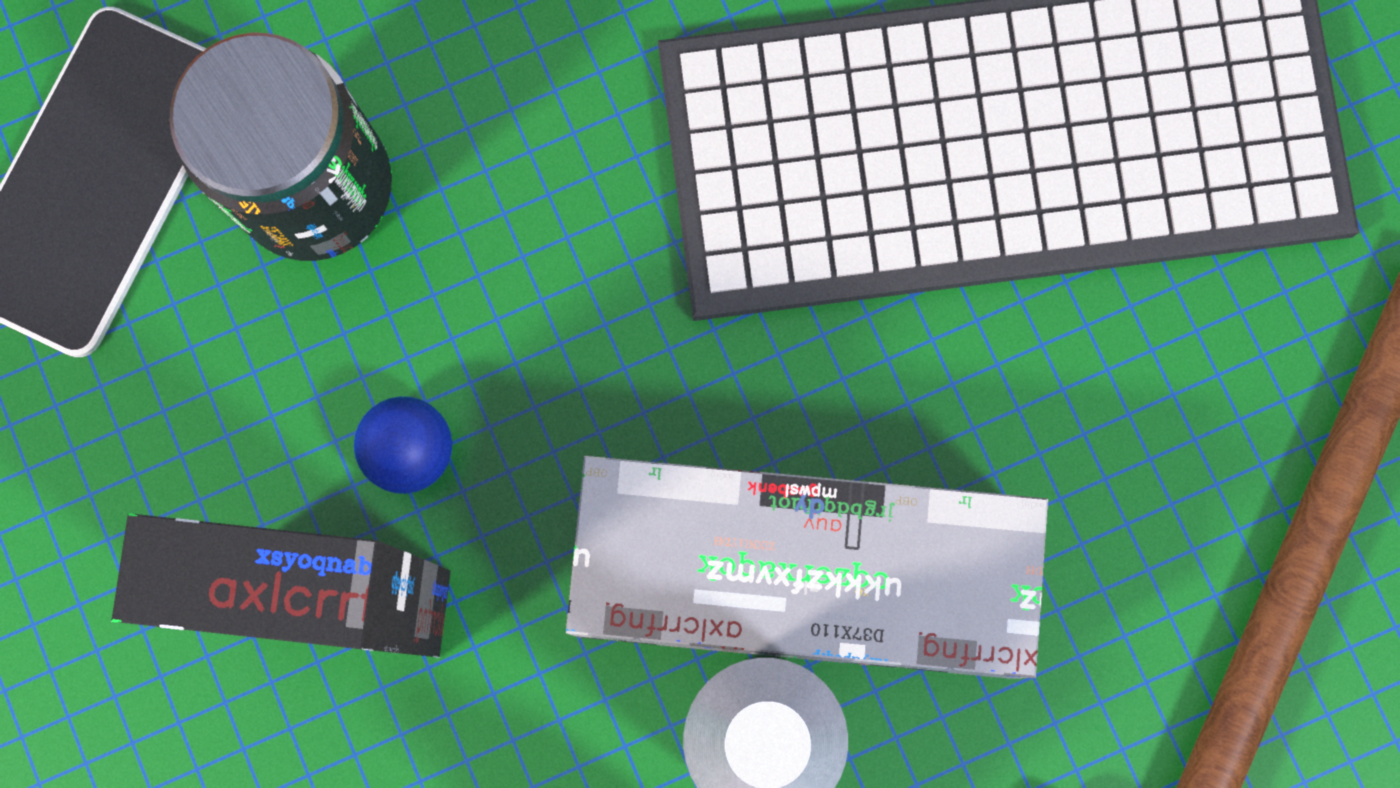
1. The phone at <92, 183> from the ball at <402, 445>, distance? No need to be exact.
Around 199 mm.
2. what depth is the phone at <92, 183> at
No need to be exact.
Around 889 mm.
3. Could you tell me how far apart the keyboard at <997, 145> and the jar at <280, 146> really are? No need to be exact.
Around 317 mm.
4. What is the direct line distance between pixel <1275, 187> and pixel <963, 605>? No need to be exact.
Around 247 mm.
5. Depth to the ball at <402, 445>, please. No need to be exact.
Around 833 mm.
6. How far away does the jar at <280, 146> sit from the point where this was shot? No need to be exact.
Around 779 mm.
